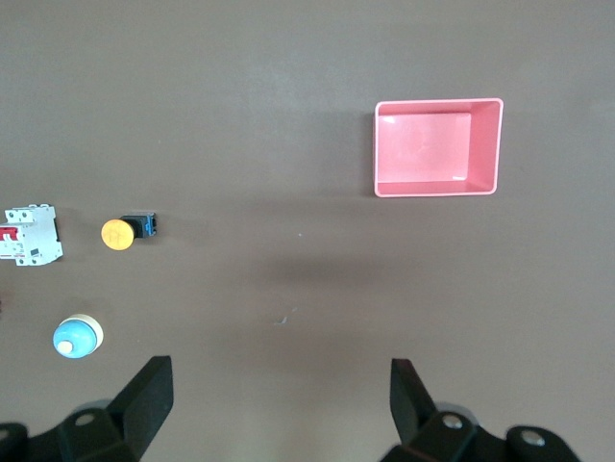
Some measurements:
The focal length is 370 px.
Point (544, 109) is 0.000 m above the table.
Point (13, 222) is 0.047 m above the table.
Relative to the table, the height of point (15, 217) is 0.044 m.
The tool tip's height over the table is 0.369 m.
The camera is 0.514 m above the table.
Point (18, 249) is 0.064 m above the table.
